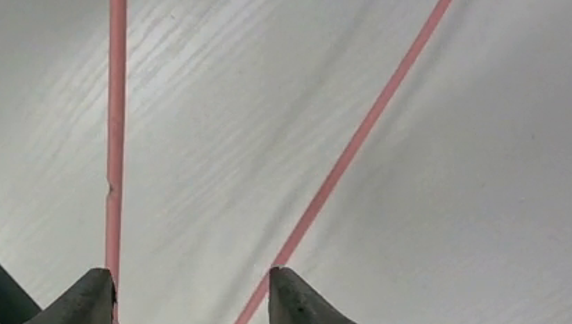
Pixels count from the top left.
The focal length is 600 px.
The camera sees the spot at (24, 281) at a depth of 290 mm.
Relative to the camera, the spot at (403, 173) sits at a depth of 258 mm.
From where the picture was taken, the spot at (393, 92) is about 251 mm away.
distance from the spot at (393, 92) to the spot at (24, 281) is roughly 201 mm
